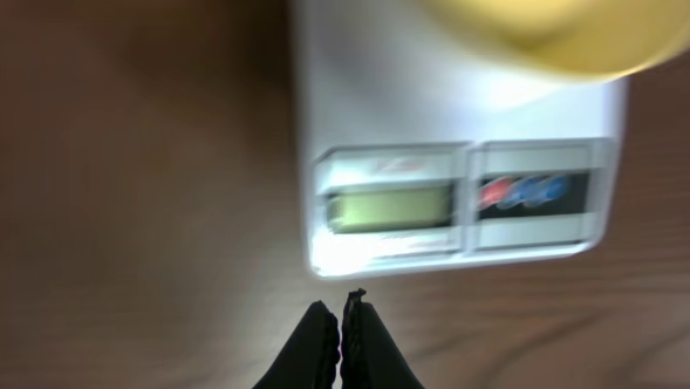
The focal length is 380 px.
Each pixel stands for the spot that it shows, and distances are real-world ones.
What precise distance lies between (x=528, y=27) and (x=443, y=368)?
18.0 centimetres

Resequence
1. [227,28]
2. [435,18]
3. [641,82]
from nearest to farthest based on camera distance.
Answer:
[435,18] < [227,28] < [641,82]

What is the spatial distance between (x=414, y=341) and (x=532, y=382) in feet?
0.27

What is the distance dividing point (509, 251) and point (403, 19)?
12.4 centimetres

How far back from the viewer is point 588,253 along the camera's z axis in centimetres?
21.9

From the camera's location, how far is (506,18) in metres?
0.15

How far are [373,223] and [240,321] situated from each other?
0.09m

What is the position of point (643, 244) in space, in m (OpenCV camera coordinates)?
(0.176, 0.029, 0.224)

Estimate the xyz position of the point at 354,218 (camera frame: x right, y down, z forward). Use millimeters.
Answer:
(4, 11, 177)

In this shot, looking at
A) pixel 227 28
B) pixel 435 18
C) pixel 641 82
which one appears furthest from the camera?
pixel 641 82

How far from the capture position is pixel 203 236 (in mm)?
187

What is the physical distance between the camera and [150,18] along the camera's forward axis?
0.17 m

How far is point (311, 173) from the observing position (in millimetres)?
169

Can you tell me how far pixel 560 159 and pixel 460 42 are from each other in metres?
0.08

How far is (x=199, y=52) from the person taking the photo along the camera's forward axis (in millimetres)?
173

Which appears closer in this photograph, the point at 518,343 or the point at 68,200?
the point at 68,200

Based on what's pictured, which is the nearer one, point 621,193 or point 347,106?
point 347,106

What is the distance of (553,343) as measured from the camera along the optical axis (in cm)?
22.5

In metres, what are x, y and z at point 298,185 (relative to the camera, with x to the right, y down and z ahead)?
(-0.023, -0.004, 0.189)

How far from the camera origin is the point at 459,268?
0.686ft

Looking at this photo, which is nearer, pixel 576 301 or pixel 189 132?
pixel 189 132

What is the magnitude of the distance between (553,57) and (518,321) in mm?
152

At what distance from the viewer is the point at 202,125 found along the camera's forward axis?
0.585 feet
